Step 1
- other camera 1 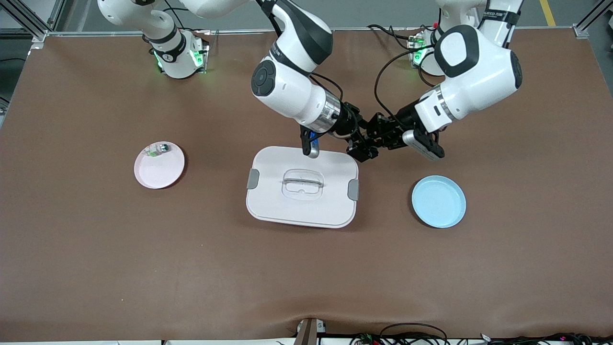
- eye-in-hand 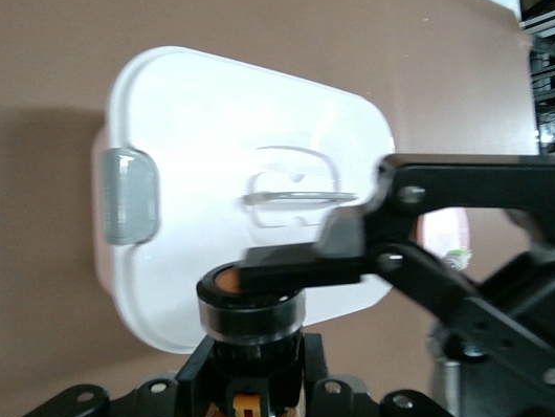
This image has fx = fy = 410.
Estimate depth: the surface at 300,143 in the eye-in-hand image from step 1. The surface at 300,143 in the eye-in-hand image from step 1 has a depth from the camera of 0.378 m.
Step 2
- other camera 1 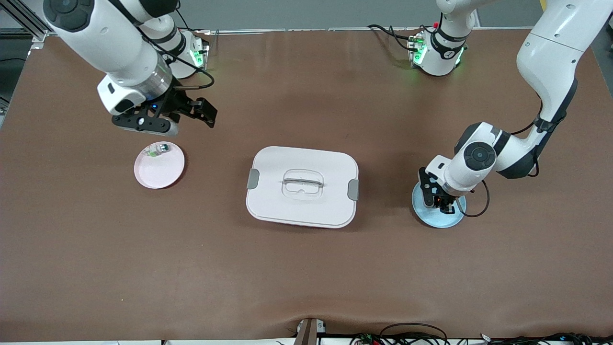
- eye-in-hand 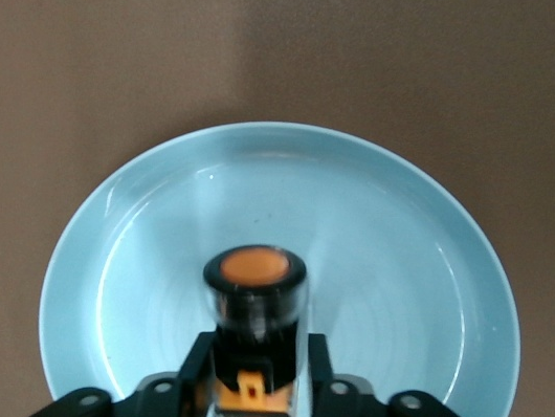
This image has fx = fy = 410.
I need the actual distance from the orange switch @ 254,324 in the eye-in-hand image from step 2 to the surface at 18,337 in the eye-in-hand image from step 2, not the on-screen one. The straight-line distance between the orange switch @ 254,324 in the eye-in-hand image from step 2 and the surface at 18,337 in the eye-in-hand image from step 2 is 0.128 m.
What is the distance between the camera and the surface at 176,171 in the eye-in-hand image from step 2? Along the camera's viewing axis, the surface at 176,171 in the eye-in-hand image from step 2 is 0.148 m out.
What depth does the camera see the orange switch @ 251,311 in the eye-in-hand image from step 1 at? In camera coordinates, the orange switch @ 251,311 in the eye-in-hand image from step 1 has a depth of 0.114 m.
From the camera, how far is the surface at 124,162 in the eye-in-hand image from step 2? The camera depth at the surface at 124,162 in the eye-in-hand image from step 2 is 0.162 m.
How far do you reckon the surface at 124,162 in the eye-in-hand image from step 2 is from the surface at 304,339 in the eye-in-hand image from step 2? The estimated distance from the surface at 304,339 in the eye-in-hand image from step 2 to the surface at 124,162 in the eye-in-hand image from step 2 is 0.097 m.
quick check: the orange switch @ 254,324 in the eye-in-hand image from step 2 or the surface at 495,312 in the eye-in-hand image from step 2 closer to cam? Of the two, the orange switch @ 254,324 in the eye-in-hand image from step 2 and the surface at 495,312 in the eye-in-hand image from step 2, the one nearest the camera is the orange switch @ 254,324 in the eye-in-hand image from step 2.
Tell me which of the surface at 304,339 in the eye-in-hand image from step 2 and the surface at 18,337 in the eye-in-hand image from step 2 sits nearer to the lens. Of the surface at 18,337 in the eye-in-hand image from step 2 and the surface at 304,339 in the eye-in-hand image from step 2, the one nearer the lens is the surface at 304,339 in the eye-in-hand image from step 2.
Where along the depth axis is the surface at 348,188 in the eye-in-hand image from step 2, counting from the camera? The surface at 348,188 in the eye-in-hand image from step 2 is at a depth of 0.147 m.
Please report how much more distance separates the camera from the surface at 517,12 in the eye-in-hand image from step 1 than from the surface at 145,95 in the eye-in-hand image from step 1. The depth gap between the surface at 145,95 in the eye-in-hand image from step 1 and the farther surface at 517,12 in the eye-in-hand image from step 1 is 0.916 m.
